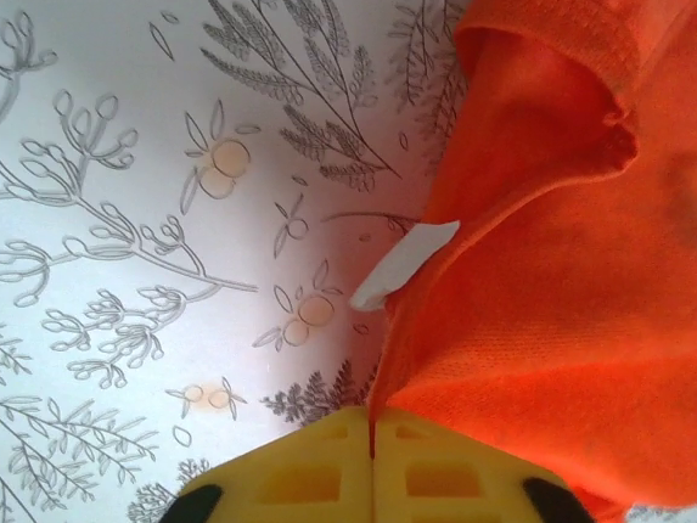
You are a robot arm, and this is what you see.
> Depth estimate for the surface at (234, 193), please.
14 cm
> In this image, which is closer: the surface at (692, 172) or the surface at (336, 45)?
The surface at (336, 45)
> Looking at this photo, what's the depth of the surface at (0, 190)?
12 cm
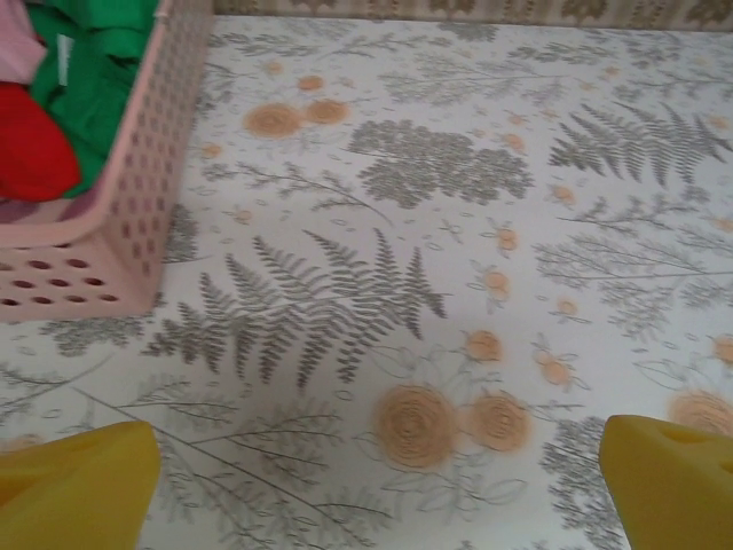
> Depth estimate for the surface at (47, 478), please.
7 cm
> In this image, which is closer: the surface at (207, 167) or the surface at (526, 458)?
The surface at (526, 458)
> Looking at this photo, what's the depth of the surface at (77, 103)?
26 cm
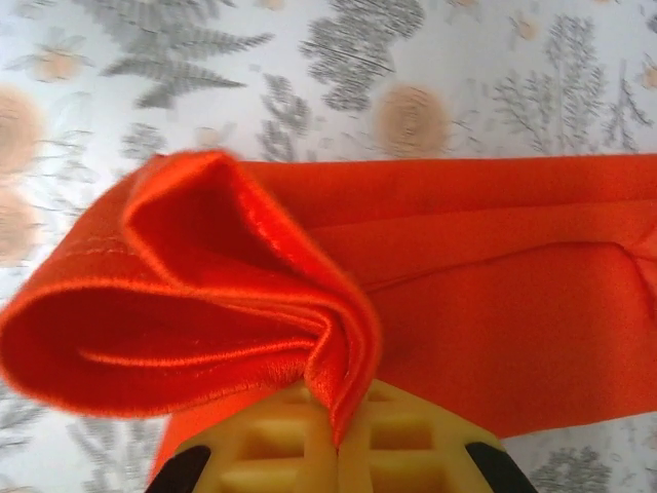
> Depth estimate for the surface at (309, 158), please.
20 cm
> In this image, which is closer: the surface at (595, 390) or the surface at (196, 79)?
The surface at (196, 79)
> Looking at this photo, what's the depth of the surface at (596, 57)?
23 cm
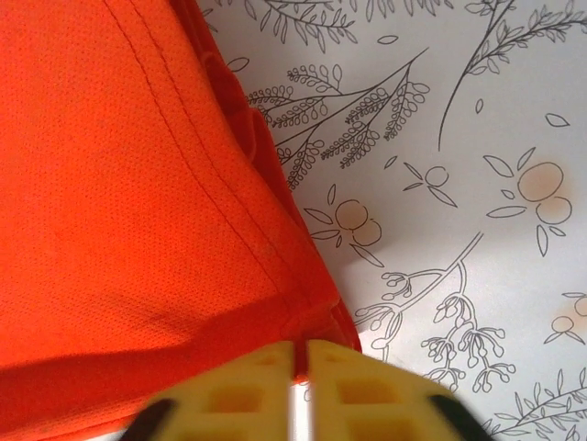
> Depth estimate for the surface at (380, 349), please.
13 cm
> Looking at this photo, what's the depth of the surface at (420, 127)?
11 cm
